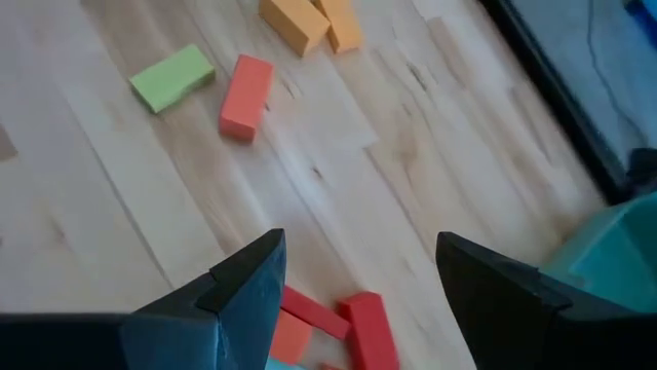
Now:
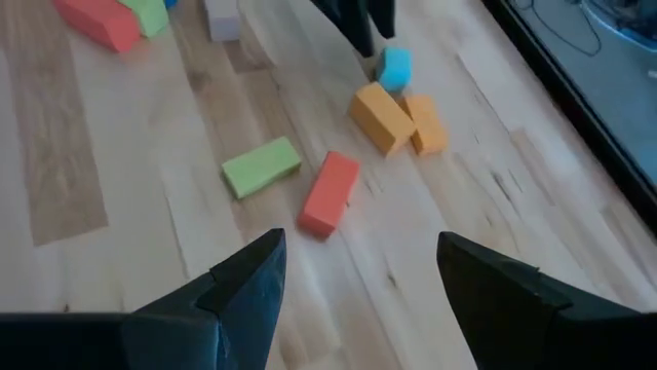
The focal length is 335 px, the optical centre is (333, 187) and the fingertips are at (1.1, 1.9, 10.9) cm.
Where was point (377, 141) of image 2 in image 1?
[291, 41]
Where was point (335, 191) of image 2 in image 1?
[251, 94]
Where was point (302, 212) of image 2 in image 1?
[220, 118]
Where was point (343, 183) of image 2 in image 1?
[258, 86]
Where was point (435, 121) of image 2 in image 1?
[350, 16]
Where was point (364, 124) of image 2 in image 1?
[276, 24]
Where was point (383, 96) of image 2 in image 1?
out of view
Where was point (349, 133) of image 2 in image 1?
[261, 34]
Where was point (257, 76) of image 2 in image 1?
out of view
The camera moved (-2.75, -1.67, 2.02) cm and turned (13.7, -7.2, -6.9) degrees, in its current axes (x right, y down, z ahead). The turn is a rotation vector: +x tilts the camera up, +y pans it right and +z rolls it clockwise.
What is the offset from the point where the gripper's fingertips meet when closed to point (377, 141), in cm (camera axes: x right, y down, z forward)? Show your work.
In image 1: (291, 41)
Lens distortion: small
With the camera's turn undone = (291, 41) rotated by (-13.7, 7.2, 6.9) degrees = (347, 128)
Disparity in x = 347 - 377 = -30 px
Pixels from centre = 347 - 333 = 14 px
Depth = (focal length * move right - pixels from centre * move ahead) / disparity = (335 * (-2.75) - 14 * 2.02) / (-30) = (-921.25 - 28.28) / (-30) = -949.53 / (-30) = 31.7 cm
Right of the camera = (x - centre x) * depth / focal length = (377 - 333) * 31.7 / 335 = 4.2 cm
Down from the camera = (y - centre y) * depth / focal length = (141 - 187) * 31.7 / 335 = -4.4 cm
From the fingertips = (right, down, depth) - fingertips = (4.2, -4.4, 31.7) - (1.1, 1.9, 10.9) = (3.1, -6.3, 20.8) cm
Would the fingertips close on that exact spot? no
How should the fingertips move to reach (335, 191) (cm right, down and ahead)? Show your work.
In image 1: (251, 94)
Lens distortion: small
With the camera's turn undone = (251, 94) rotated by (-13.7, 7.2, 6.9) degrees = (303, 171)
Disparity in x = 303 - 335 = -32 px
Pixels from centre = 303 - 333 = -30 px
Depth = (focal length * move right - pixels from centre * move ahead) / disparity = (335 * (-2.75) - (-30) * 2.02) / (-32) = (-921.25 - (-60.6)) / (-32) = -860.65 / (-32) = 26.9 cm
Right of the camera = (x - centre x) * depth / focal length = (335 - 333) * 26.9 / 335 = 0.2 cm
Down from the camera = (y - centre y) * depth / focal length = (191 - 187) * 26.9 / 335 = 0.3 cm
From the fingertips = (right, down, depth) - fingertips = (0.2, 0.3, 26.9) - (1.1, 1.9, 10.9) = (-0.9, -1.6, 16.0) cm
Would the fingertips close on that exact spot? no
